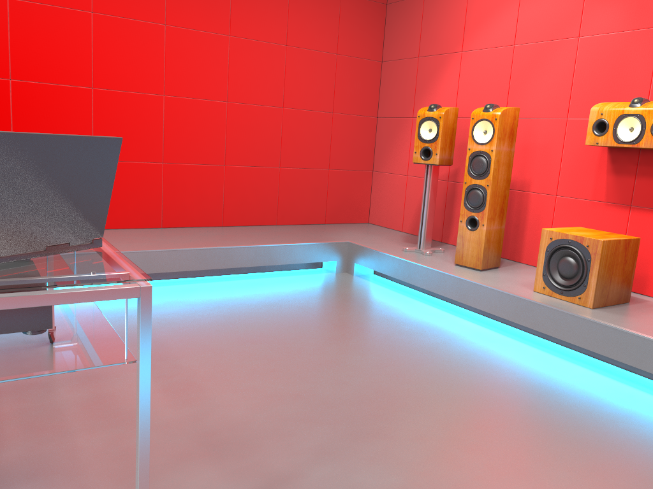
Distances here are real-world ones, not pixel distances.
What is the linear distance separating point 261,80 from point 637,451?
3692 mm

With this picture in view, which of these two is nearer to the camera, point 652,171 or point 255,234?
point 652,171

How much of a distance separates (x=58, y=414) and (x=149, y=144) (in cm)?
264

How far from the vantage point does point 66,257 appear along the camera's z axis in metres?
1.32

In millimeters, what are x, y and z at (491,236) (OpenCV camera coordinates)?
(1059, -51, 3619)

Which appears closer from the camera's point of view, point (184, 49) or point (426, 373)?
point (426, 373)

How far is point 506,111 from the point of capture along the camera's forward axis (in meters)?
3.47

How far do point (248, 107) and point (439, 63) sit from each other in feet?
5.20

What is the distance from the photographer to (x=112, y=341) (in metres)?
1.39

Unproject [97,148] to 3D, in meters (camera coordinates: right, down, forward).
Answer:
(-0.53, -0.22, 1.30)

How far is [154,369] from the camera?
239cm

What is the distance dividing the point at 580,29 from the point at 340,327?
7.85 ft

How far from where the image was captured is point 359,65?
5.06 meters

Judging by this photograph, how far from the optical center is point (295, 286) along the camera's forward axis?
12.8 ft

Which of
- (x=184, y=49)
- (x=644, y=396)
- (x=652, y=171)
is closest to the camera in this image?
(x=644, y=396)

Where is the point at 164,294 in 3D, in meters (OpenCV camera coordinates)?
(-1.00, 0.31, 3.49)

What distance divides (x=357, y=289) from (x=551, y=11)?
88.2 inches

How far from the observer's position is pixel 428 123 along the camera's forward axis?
3.93 meters

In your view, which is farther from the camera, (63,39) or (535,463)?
(63,39)

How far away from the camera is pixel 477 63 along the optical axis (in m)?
4.24

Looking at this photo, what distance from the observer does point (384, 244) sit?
4.36m

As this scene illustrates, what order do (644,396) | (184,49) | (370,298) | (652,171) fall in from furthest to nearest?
(184,49)
(370,298)
(652,171)
(644,396)

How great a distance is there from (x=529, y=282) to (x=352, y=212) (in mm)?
2228
